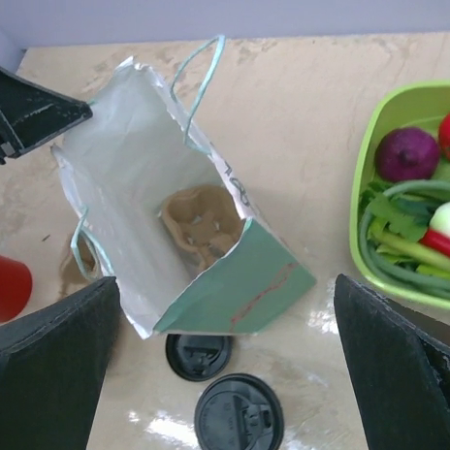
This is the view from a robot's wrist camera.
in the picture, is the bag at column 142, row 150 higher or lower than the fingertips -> higher
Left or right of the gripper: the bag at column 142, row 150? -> left
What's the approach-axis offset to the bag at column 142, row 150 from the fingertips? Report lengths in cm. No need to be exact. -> around 26 centimeters
